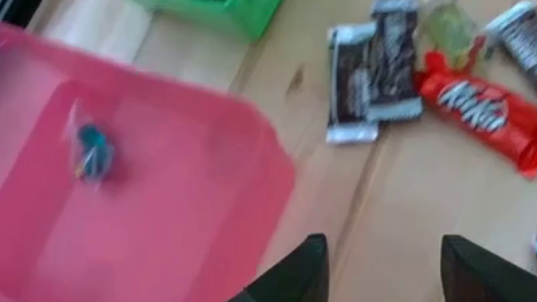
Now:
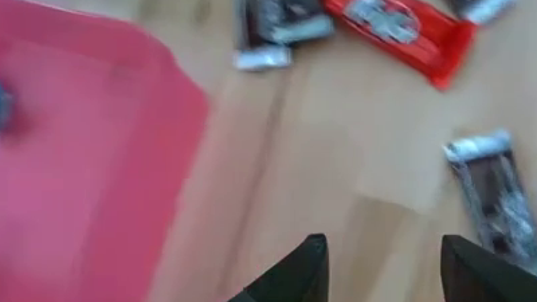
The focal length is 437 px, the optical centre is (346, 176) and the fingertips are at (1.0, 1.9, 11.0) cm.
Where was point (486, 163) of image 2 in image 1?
out of view
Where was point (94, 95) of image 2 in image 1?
[191, 155]
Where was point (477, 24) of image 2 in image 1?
out of view
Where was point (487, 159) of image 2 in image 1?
out of view
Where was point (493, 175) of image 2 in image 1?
out of view
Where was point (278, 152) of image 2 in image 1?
[362, 225]
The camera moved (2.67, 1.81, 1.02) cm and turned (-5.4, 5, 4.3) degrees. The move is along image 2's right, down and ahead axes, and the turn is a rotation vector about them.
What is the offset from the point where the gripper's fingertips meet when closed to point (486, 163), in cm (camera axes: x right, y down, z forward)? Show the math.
Same point in image 1: out of view, so can't triangulate
Depth ~ 21.8 cm
Right of the camera = (x - centre x) * depth / focal length = (486 - 346) * 21.8 / 437 = 7.0 cm
Down from the camera = (y - centre y) * depth / focal length = (163 - 176) * 21.8 / 437 = -0.6 cm
From the fingertips = (right, down, depth) - fingertips = (7.0, -0.6, 21.8) - (1.0, 1.9, 11.0) = (6.0, -2.5, 10.8) cm
Would closing now pinch that exact spot? no
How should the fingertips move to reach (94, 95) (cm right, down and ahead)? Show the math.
Same point in image 1: (191, 155)
Lens distortion: small
Corrected for the turn = (191, 155) rotated by (5.4, -5, -4.3) degrees = (142, 126)
Shift in x = 142 - 94 = 48 px
Pixels from centre = 142 - 346 = -204 px
Depth = (focal length * move right - pixels from centre * move ahead) / shift = (437 * 2.67 - (-204) * 1.02) / 48 = (1166.79 - (-208.08)) / 48 = 1374.87 / 48 = 28.6 cm
Right of the camera ~ -16.7 cm
Down from the camera ~ -5.4 cm
From the fingertips = (right, down, depth) - fingertips = (-16.7, -5.4, 28.6) - (1.0, 1.9, 11.0) = (-17.7, -7.3, 17.6) cm
Would closing now pinch that exact spot? no
